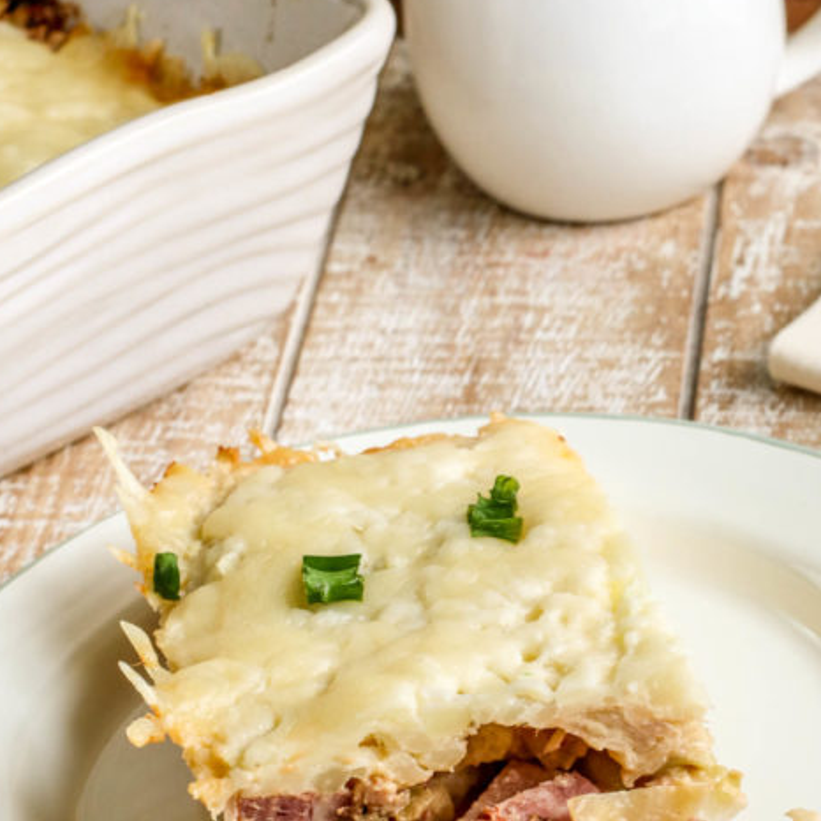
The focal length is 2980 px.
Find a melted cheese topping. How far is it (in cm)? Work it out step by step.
Position in the image: (407, 621)
Opposite edges: (154, 599), (666, 631)
Size in pixels = √((666 − 154)² + (631 − 599)²) = 513 px
Real size ≈ 8.8 cm
Depth = focal length × real size / size in pixels = 2980 × 8.8 / 513 = 51.1 cm
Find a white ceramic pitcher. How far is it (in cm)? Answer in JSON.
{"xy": [603, 6], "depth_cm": 67.0}
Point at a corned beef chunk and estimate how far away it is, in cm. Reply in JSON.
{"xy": [328, 820], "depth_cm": 49.7}
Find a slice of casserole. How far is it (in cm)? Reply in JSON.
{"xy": [444, 714], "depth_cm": 49.7}
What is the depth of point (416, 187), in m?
0.743
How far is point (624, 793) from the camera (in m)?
0.497
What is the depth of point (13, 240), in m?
0.574
